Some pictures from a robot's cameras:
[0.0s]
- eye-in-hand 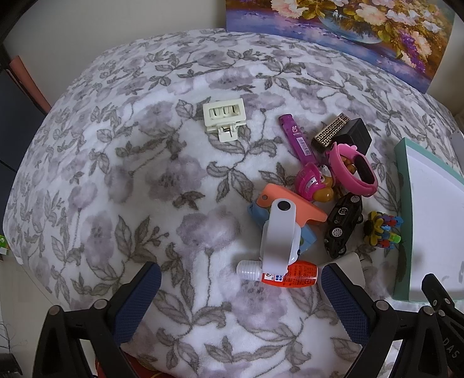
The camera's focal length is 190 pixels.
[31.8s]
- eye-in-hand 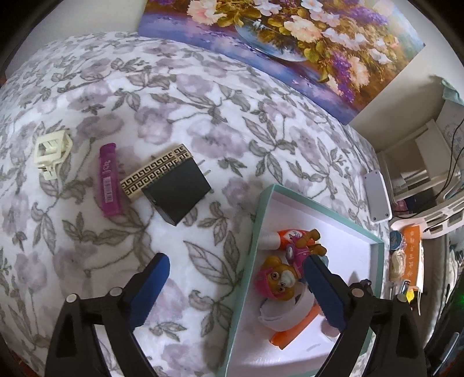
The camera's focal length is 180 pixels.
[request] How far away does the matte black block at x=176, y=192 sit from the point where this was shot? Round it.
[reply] around 15 centimetres
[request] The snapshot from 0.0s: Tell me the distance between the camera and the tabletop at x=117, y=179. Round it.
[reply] around 23 centimetres
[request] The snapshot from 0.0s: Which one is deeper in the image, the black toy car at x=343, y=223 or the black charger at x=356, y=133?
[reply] the black charger
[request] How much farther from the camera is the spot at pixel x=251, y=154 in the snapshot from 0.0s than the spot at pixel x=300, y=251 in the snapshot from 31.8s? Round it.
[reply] 6 centimetres
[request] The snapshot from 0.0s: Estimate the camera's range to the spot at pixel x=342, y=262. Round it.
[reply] around 15 centimetres
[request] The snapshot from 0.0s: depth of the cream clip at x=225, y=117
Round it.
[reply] around 23 centimetres
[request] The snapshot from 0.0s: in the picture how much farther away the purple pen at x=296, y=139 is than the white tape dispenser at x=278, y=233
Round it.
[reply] around 9 centimetres
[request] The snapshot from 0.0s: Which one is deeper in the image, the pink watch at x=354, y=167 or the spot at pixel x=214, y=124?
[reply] the spot at pixel x=214, y=124
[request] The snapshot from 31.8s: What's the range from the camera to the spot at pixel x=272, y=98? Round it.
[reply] around 29 centimetres
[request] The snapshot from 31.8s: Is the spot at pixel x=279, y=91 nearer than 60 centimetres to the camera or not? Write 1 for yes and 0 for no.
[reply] 1
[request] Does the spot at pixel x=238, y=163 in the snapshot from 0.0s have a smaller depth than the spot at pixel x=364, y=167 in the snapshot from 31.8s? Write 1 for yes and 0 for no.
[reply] 1
